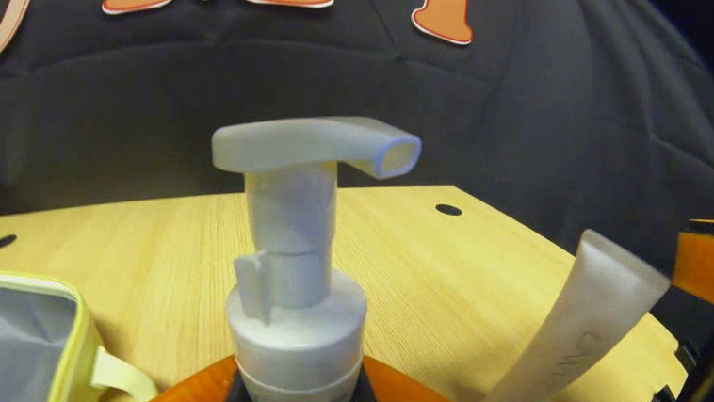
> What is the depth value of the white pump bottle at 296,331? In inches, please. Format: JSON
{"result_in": 3.0}
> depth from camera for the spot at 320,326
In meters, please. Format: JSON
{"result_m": 0.079}
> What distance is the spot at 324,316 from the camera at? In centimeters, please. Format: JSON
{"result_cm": 8.2}
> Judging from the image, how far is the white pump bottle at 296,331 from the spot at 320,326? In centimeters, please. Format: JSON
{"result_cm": 0.7}
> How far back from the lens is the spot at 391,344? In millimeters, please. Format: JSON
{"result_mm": 242}
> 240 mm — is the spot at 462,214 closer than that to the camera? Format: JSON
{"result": false}
